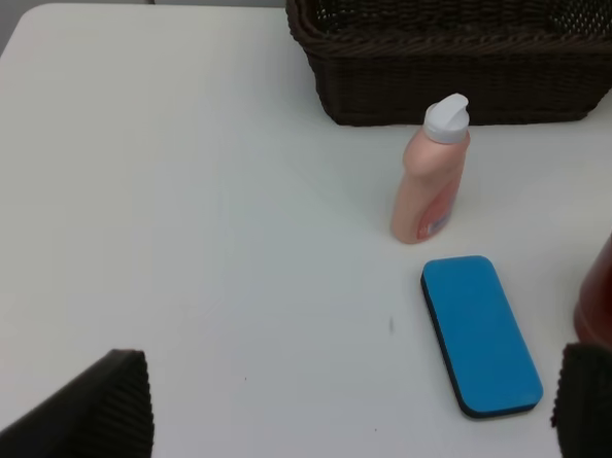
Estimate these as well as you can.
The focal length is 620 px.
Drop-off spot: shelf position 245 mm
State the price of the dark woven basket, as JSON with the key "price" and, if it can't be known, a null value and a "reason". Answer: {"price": null, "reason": "The price can't be told from the photo."}
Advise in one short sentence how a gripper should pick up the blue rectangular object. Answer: Grip it gently across its two long sides and lift it straight up.
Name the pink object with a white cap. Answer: A plastic bottle
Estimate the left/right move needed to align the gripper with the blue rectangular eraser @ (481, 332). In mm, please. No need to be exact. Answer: 95 millimeters right
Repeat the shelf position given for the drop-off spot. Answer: 245 mm
